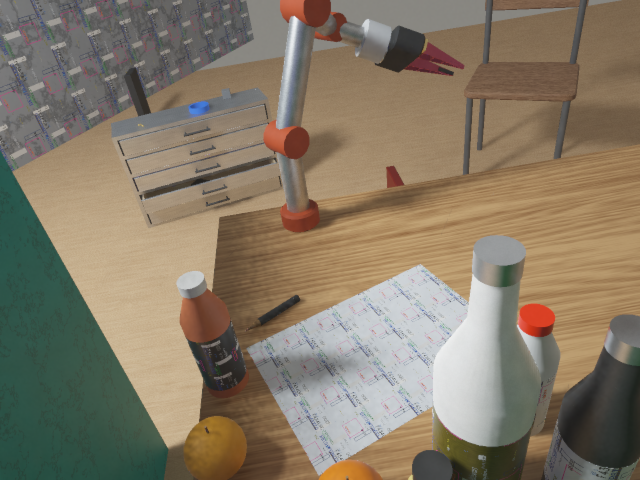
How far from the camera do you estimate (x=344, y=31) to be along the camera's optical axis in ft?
3.102

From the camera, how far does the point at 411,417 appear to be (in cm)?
54.2

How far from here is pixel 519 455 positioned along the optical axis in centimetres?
36.7

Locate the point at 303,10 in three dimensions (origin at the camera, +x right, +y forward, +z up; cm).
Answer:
(-2.4, 69.1, 33.0)

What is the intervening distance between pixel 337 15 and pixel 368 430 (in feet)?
2.474

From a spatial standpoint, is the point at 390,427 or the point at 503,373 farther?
the point at 390,427

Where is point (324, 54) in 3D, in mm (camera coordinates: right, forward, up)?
(42, 4519, 1743)

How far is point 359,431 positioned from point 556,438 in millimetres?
212

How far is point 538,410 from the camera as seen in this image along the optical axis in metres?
0.480

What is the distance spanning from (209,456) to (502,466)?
0.275 meters

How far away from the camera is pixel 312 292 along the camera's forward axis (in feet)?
2.407

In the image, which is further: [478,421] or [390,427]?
[390,427]

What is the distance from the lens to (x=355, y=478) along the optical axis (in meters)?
0.430

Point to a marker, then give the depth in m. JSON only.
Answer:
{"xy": [275, 312], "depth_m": 0.695}

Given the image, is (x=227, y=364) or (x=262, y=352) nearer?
(x=227, y=364)

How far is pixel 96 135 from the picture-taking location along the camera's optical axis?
3544mm

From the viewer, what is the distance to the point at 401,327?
2.142 ft

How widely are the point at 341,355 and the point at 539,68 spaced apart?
2051 millimetres
